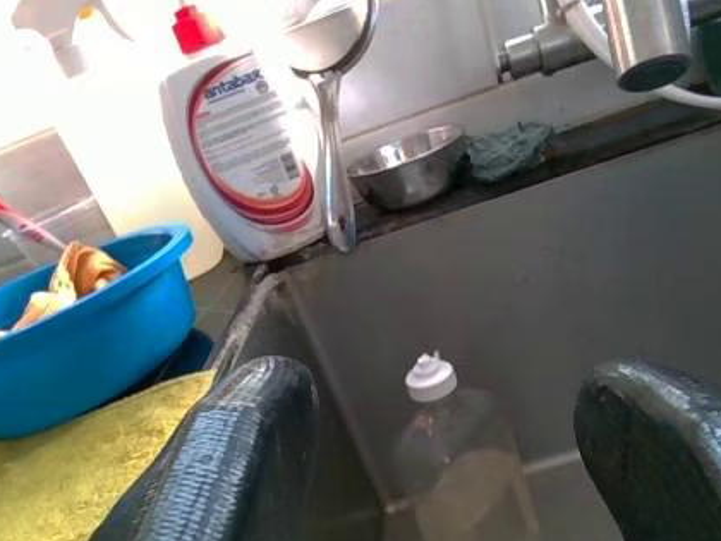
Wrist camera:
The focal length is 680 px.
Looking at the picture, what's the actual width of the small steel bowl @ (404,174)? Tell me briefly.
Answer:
Roughly 74 mm.
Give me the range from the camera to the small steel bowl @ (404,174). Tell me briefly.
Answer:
About 444 mm.
